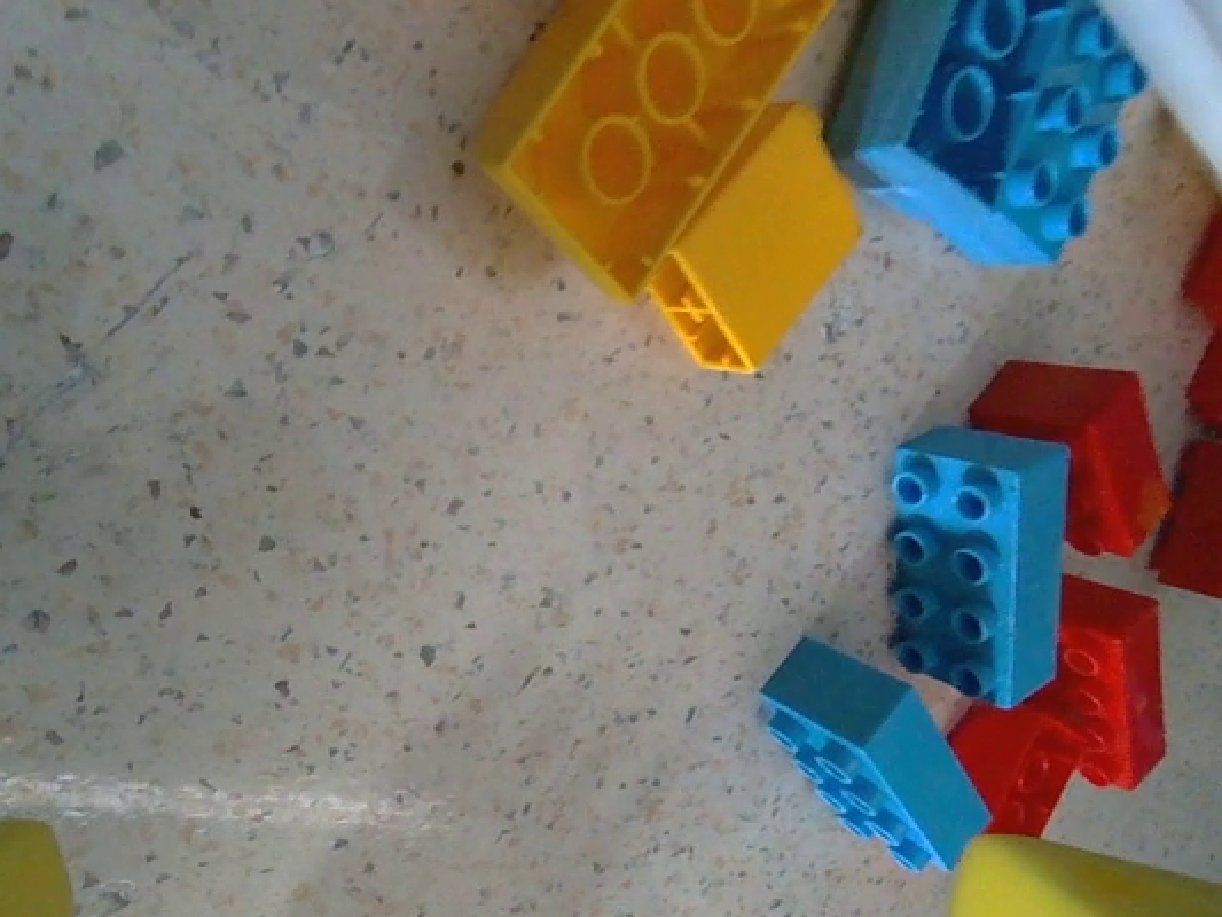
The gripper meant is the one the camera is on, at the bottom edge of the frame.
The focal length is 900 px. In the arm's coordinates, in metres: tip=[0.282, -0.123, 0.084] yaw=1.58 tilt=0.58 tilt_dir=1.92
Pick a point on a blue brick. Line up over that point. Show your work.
Blue brick: pixel (980, 104)
Spot straight below the gripper: (284, 644)
Error right in the picture: about 0.136 m
Error up in the picture: about 0.093 m
Picture right, in the arm's axes = (cos(yaw), sin(yaw)) = (cos(1.58), sin(1.58)) = (-0.009, 1.000)
Picture up, in the arm's axes = (-sin(yaw), cos(yaw)) = (-1.000, -0.009)
Move = error right * picture right + error up * picture up = 0.136 * (-0.009, 1.000) + 0.093 * (-1.000, -0.009) = (-0.094, 0.135) m
Goal = tip + move = (0.282, -0.123) + (-0.094, 0.135) = (0.188, 0.012) m
Length of the move = sqrt((-0.094)^2 + 0.135^2) = 0.165 m
Lined up to begin with (within 0.02 m)? 0.165 >= 0.02, so no
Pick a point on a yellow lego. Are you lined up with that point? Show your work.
Yellow lego: pixel (633, 102)
Spot straight below the gripper: (284, 644)
Error right in the picture: about 0.055 m
Error up in the picture: about 0.086 m
Picture right, in the arm's axes = (cos(yaw), sin(yaw)) = (cos(1.58), sin(1.58)) = (-0.009, 1.000)
Picture up, in the arm's axes = (-sin(yaw), cos(yaw)) = (-1.000, -0.009)
Move = error right * picture right + error up * picture up = 0.055 * (-0.009, 1.000) + 0.086 * (-1.000, -0.009) = (-0.086, 0.054) m
Goal = tip + move = (0.282, -0.123) + (-0.086, 0.054) = (0.196, -0.069) m
Length of the move = sqrt((-0.086)^2 + 0.054^2) = 0.102 m
Lined up (within 0.02 m)? 0.102 >= 0.02, so no
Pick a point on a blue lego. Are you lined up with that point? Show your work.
Blue lego: pixel (856, 727)
Spot straight below the gripper: (284, 644)
Error right in the picture: about 0.118 m
Error up in the picture: about -0.035 m
Picture right, in the arm's axes = (cos(yaw), sin(yaw)) = (cos(1.58), sin(1.58)) = (-0.009, 1.000)
Picture up, in the arm's axes = (-sin(yaw), cos(yaw)) = (-1.000, -0.009)
Move = error right * picture right + error up * picture up = 0.118 * (-0.009, 1.000) + (-0.035) * (-1.000, -0.009) = (0.034, 0.118) m
Goal = tip + move = (0.282, -0.123) + (0.034, 0.118) = (0.316, -0.005) m
Length of the move = sqrt(0.034^2 + 0.118^2) = 0.123 m
Lined up (within 0.02 m)? 0.123 >= 0.02, so no
